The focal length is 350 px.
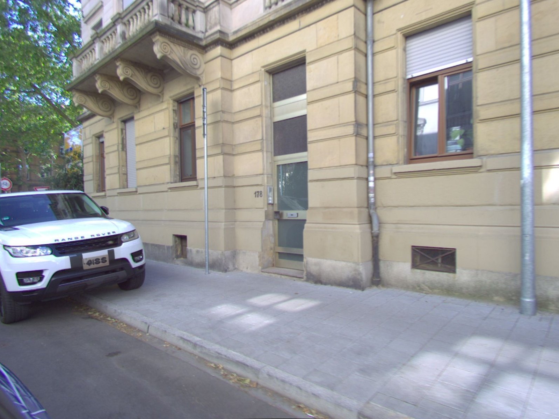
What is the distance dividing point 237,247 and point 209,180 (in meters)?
1.53

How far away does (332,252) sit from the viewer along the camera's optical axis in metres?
5.62

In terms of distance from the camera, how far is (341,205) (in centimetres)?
568

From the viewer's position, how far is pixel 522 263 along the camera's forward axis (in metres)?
4.31

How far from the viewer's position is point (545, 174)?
163 inches

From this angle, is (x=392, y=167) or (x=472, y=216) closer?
(x=472, y=216)

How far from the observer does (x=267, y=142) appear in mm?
6942

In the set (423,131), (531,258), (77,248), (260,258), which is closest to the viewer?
(531,258)

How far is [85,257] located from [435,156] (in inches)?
209

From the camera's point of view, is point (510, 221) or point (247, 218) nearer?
point (510, 221)

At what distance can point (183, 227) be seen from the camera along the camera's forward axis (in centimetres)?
816

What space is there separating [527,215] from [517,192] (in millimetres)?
308

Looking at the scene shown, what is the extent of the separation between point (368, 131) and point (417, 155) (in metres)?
0.90

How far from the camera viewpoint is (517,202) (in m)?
4.45

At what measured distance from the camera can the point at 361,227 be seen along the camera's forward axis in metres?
5.46

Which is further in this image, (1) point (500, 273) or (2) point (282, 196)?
(2) point (282, 196)

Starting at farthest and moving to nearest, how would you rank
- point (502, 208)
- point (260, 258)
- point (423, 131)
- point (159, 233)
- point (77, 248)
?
point (159, 233), point (260, 258), point (423, 131), point (77, 248), point (502, 208)

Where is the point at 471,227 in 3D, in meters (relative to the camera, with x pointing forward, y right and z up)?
(4.72, 2.62, -0.24)

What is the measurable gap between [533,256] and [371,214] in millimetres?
2243

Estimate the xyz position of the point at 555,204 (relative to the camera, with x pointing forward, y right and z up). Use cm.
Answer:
(416, 334, 6)

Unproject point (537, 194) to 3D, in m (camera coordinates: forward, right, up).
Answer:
(3.92, 2.94, 0.17)

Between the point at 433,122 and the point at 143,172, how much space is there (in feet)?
24.5

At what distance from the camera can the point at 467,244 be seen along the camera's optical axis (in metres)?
4.70
